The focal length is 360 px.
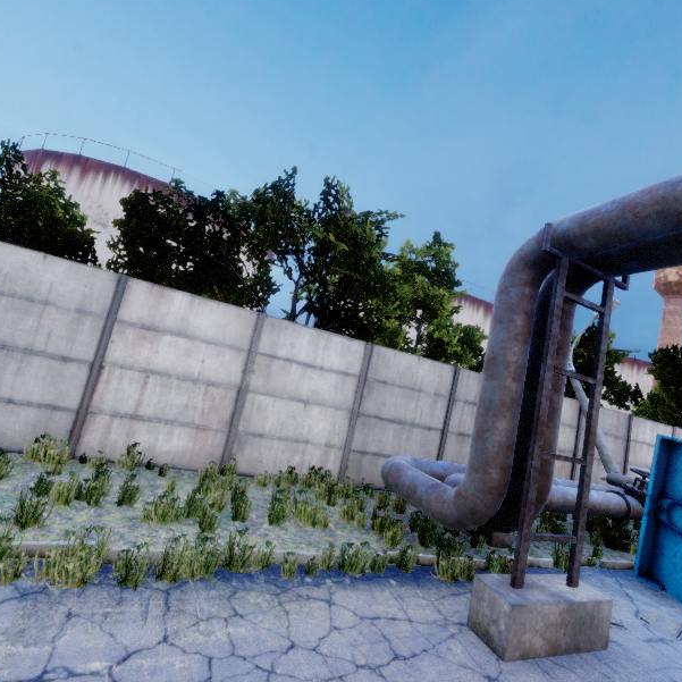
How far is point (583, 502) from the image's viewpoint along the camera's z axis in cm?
477

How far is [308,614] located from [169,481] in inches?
150

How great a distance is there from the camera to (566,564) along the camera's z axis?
6.66m

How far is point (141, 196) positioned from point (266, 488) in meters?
9.28

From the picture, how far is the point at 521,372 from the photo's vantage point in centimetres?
508

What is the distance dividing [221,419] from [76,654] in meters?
5.40

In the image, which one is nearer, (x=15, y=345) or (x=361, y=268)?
(x=15, y=345)

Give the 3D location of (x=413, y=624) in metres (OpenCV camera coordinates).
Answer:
(0.84, 3.27, 4.21)

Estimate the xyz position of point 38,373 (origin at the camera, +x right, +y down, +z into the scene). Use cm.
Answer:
(-576, 63, 704)

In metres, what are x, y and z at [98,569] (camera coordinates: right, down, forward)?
(-2.49, 2.34, 3.81)

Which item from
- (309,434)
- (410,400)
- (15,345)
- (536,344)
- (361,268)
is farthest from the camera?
(361,268)

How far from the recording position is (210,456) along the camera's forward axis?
8.15m

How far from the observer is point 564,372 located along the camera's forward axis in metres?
4.71

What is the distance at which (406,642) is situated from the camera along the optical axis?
387cm

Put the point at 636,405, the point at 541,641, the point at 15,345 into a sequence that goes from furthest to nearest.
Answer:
the point at 636,405 > the point at 15,345 > the point at 541,641

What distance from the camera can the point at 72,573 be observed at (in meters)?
3.65

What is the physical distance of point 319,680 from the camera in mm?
3159

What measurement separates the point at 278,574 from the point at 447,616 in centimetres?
216

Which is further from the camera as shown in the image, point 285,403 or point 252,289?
point 252,289

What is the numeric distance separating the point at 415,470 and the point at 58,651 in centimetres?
511

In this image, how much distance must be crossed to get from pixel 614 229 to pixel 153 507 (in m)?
6.99

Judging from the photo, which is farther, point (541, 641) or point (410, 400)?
point (410, 400)

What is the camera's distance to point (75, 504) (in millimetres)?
5394
